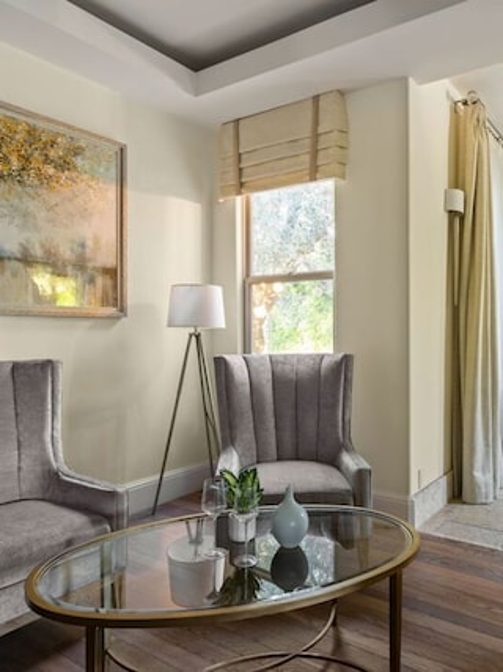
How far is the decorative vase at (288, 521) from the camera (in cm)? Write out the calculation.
Endpoints: (289, 486), (290, 548)
Physical span ≈ 20.9 cm
Span in the image = √((290 − 289)² + (548 − 486)²) = 62 px
Focal length ≈ 510 px
Depth = focal length × physical span / span in the image = 510 × 20.9 / 62 = 171.9 cm
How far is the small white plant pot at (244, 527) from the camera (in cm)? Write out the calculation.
Endpoints: (243, 513), (243, 543)
Physical span ≈ 10.3 cm
Span in the image = 543 − 513 = 30 px
Depth = focal length × physical span / span in the image = 510 × 10.3 / 30 = 175.1 cm
